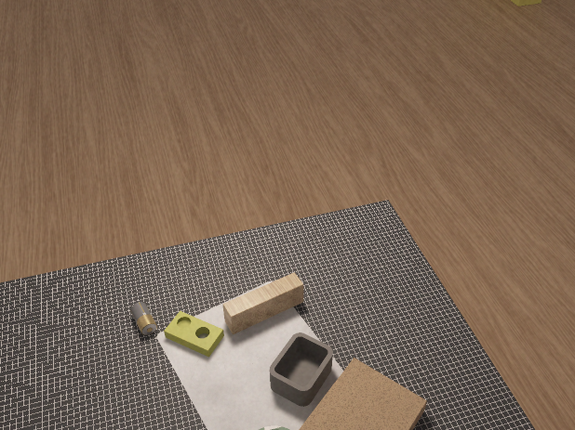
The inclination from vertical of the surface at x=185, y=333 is 89 degrees.
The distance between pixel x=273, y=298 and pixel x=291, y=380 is 132 mm.
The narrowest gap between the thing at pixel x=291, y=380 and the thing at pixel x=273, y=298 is 74 mm.
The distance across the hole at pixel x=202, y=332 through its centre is 22 mm.
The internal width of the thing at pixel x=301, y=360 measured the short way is 54 mm.
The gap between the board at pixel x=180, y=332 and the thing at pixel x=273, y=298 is 13 mm.
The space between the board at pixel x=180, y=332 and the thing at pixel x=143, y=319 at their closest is 18 mm.
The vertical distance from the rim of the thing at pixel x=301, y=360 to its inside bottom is 35 mm.
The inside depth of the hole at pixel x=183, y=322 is 8 mm.
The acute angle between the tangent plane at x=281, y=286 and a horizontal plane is 0 degrees.
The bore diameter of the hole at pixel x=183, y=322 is 22 mm.
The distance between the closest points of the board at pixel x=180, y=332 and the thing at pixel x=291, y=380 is 105 mm.
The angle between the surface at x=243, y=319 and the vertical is 0 degrees.
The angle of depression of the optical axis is 43 degrees.
